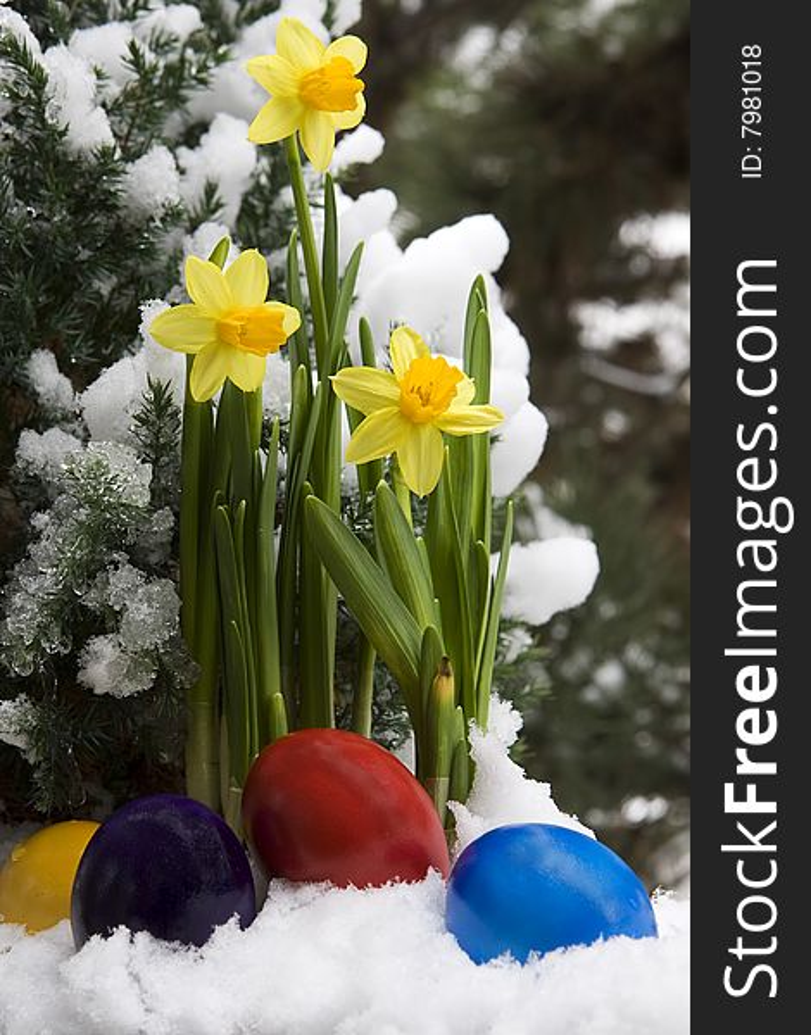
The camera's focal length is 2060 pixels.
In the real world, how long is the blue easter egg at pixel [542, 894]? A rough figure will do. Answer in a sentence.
I'd put the blue easter egg at pixel [542, 894] at 2 in.

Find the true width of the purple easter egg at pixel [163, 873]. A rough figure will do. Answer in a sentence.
It measures about 2 in.

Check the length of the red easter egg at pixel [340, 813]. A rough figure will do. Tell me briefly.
2 in, roughly.

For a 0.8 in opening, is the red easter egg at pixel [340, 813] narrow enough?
no

